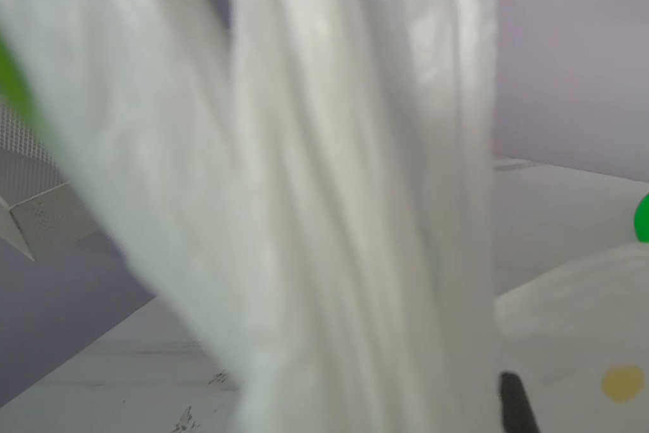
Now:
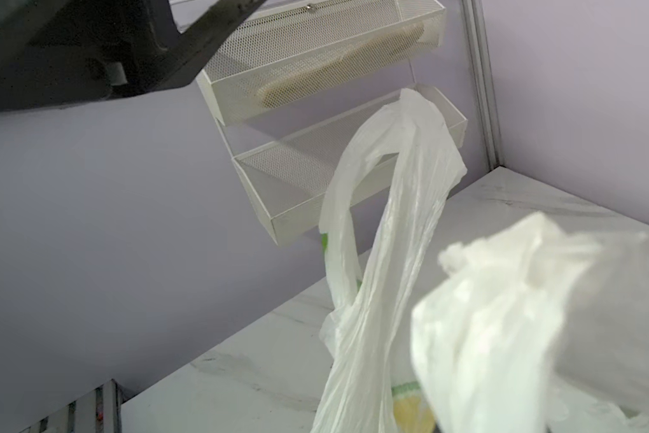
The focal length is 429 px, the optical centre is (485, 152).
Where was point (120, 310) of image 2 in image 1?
out of view
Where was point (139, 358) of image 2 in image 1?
out of view
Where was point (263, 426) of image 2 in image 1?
out of view
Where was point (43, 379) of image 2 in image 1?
out of view
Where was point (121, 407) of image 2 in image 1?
out of view
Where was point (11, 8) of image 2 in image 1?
moved
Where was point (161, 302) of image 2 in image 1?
out of view
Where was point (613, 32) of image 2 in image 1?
out of view
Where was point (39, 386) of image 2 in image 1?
out of view
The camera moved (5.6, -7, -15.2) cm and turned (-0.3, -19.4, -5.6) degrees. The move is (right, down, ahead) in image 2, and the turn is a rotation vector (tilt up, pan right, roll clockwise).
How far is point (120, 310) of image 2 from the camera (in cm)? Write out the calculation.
Same point in image 1: out of view, so can't triangulate
Depth by eye ≈ 59.2 cm
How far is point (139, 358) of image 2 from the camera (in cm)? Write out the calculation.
Same point in image 1: out of view, so can't triangulate
Depth by eye ≈ 62.0 cm
